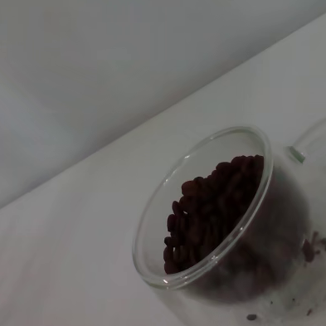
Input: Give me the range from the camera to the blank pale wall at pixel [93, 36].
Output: Approx. 50.0 centimetres
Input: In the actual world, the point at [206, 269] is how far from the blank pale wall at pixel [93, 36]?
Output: Approx. 35.8 centimetres
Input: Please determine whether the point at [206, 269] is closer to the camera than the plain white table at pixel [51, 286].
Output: Yes
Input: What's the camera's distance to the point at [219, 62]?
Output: Approx. 49.2 centimetres
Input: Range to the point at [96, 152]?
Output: Approx. 61.5 centimetres
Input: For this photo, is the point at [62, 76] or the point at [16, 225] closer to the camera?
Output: The point at [62, 76]
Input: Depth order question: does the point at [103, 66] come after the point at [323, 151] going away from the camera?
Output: Yes
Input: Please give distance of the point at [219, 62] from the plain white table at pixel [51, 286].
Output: Approx. 26.9 centimetres
